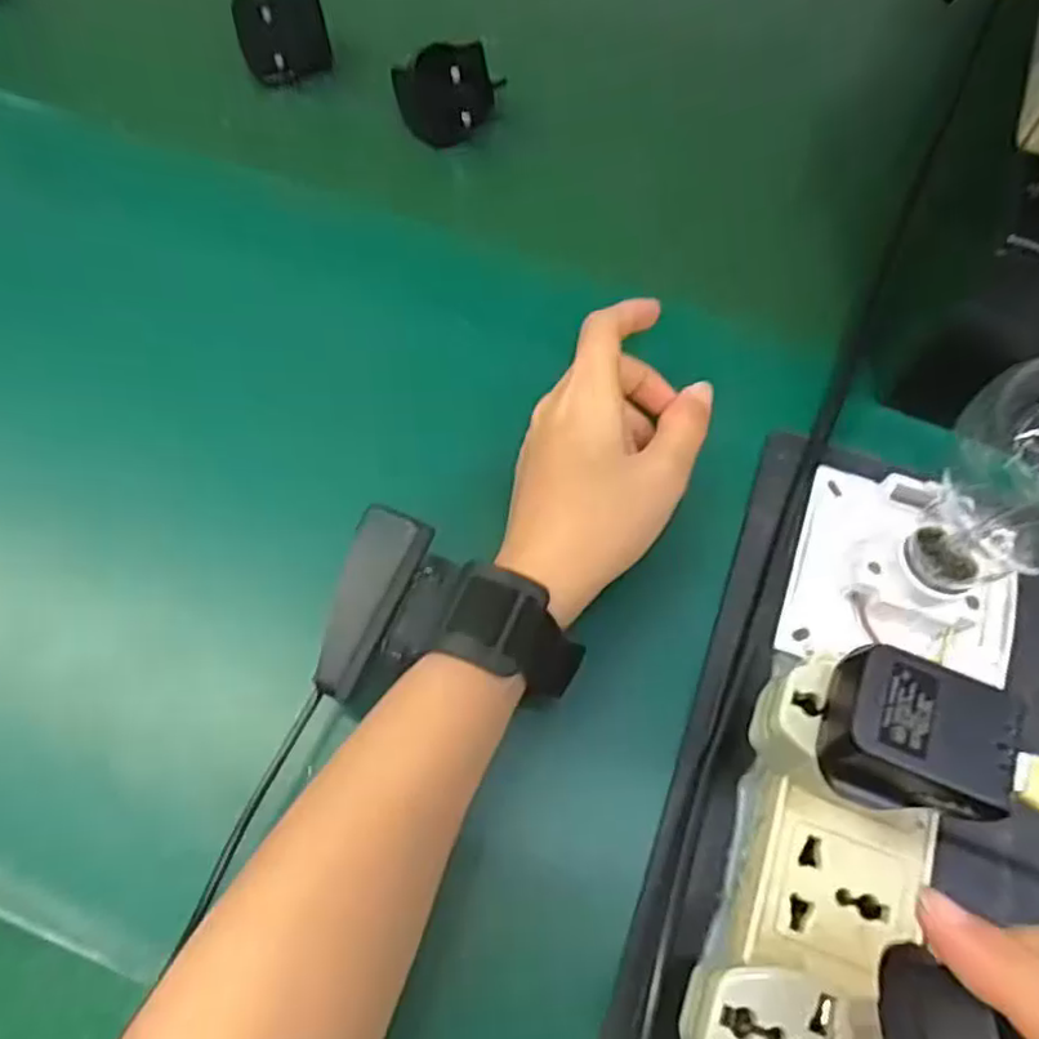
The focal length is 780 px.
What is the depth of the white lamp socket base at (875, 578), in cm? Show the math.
Edges: (792, 561), (1017, 593)
True size ≈ 9.1 cm
Size in the image = √((1017 - 792)² + (593 - 561)²) = 227 px
Distance = focal length × true size / size in the image = 780 × 9.1 / 227 = 31.3 cm
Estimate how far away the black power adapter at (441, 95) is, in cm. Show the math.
Edges: (415, 137), (505, 79)
True size ≈ 5.8 cm
Size in the image = √((505 - 415)² + (137 - 79)²) = 107 px
Distance = focal length × true size / size in the image = 780 × 5.8 / 107 = 42.3 cm
